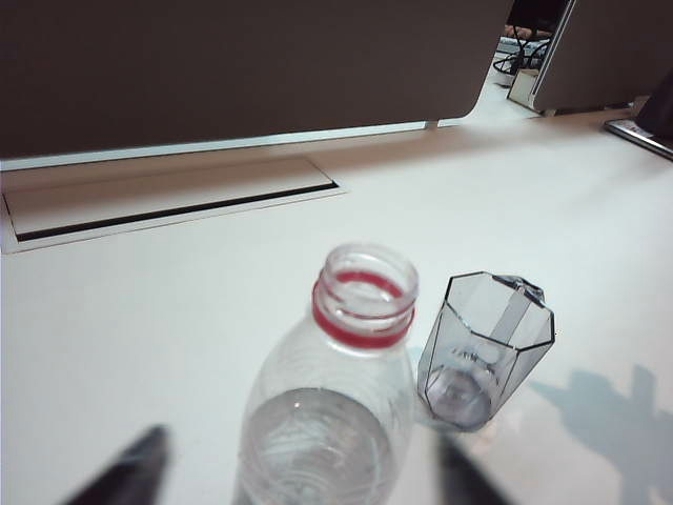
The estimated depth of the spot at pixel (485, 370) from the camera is 33.2 cm.
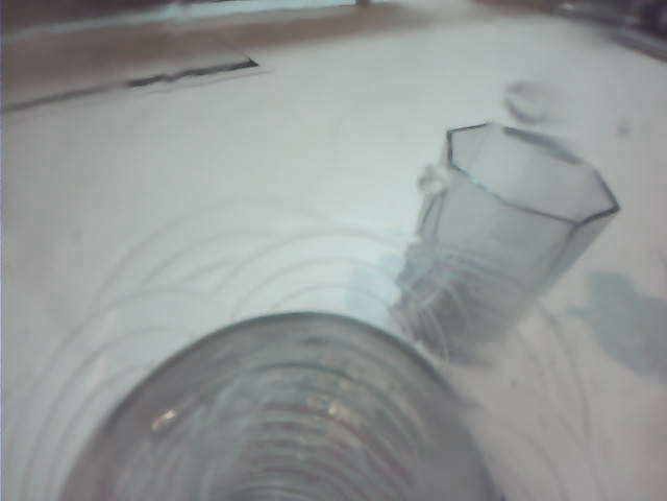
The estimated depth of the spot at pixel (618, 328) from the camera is 30.1 cm.
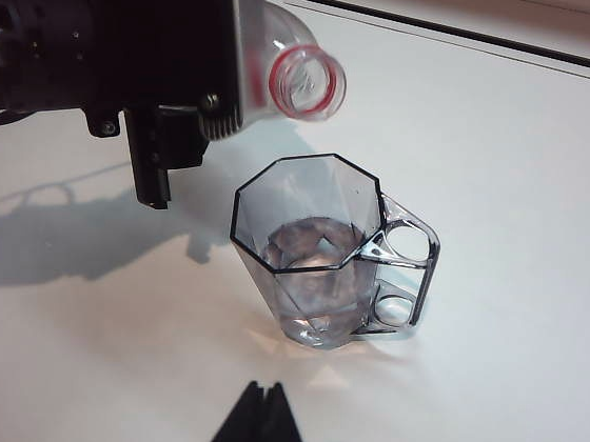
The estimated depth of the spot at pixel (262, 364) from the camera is 30.1 cm.
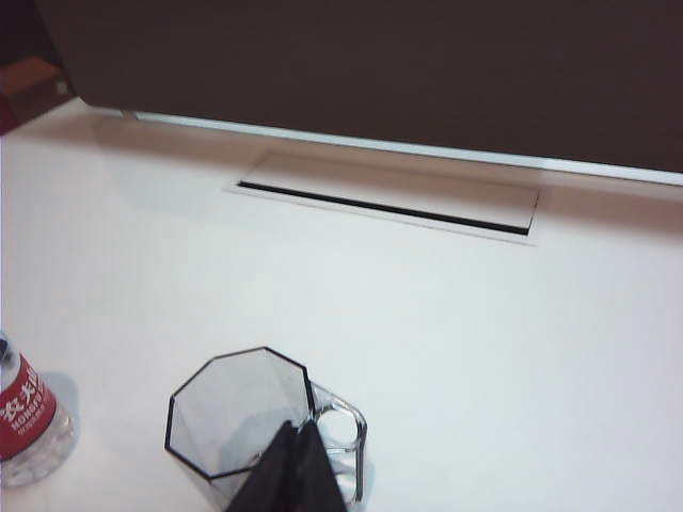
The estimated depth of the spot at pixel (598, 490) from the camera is 31.1 cm.
